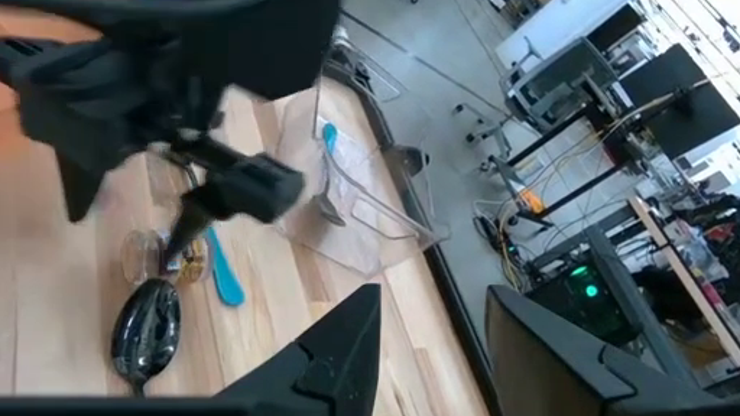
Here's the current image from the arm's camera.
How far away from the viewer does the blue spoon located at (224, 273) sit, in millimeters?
~395 mm.

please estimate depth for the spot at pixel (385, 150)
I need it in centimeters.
~71.6 cm.

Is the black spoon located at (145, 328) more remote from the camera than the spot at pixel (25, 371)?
Yes.

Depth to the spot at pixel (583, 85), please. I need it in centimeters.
~333.1 cm.

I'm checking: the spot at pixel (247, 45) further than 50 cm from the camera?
No.

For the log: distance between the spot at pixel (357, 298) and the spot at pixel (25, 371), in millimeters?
~266 mm.

